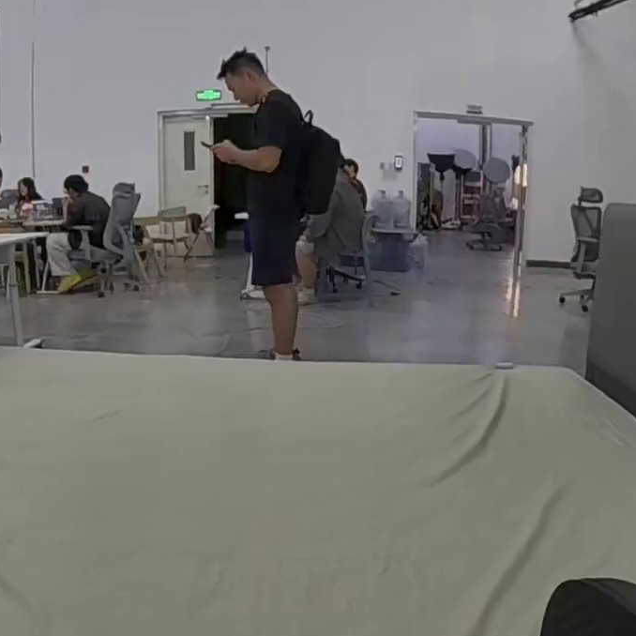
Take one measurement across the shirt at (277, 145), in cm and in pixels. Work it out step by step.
Real span ~ 60.8 cm
Endpoints: (272, 218), (282, 91)
Span in pixels = sqrt((282 - 272)**2 + (218 - 91)**2) = 127 px
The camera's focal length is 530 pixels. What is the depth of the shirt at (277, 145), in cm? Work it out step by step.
Depth = focal length * real span / span in pixels = 530 * 60.8 / 127 = 253.7 cm
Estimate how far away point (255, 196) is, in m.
2.491
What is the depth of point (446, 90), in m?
6.437
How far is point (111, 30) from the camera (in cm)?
665.2
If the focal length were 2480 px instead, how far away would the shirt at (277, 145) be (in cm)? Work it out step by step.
Depth = focal length * real span / span in pixels = 2480 * 60.8 / 127 = 1187.3 cm
